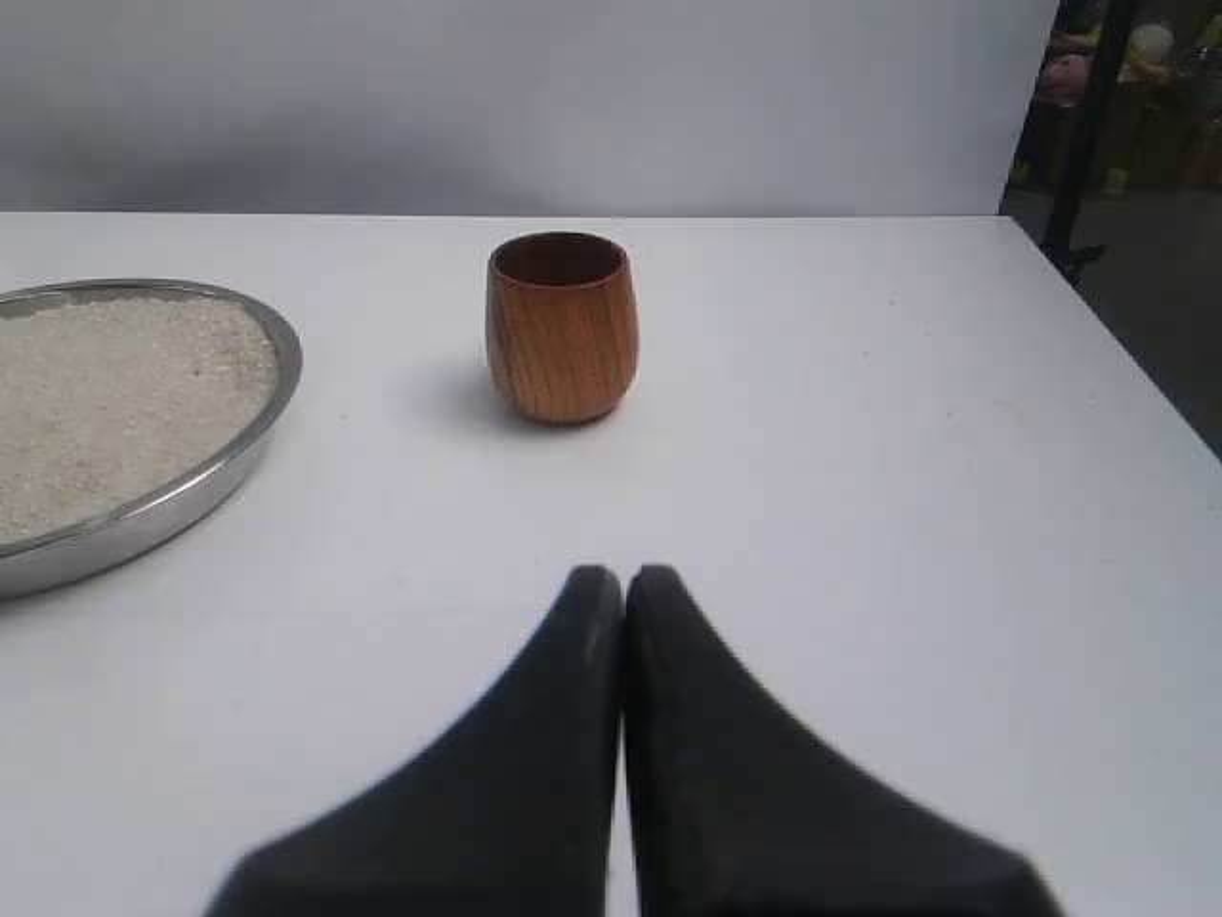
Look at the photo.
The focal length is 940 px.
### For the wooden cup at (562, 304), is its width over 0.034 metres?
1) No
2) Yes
2) Yes

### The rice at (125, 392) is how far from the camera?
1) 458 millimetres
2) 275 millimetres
1) 458 millimetres

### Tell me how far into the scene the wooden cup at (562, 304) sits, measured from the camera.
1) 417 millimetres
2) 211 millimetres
1) 417 millimetres

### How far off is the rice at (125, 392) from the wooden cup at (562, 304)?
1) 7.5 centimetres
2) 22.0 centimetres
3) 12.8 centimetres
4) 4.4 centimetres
2) 22.0 centimetres

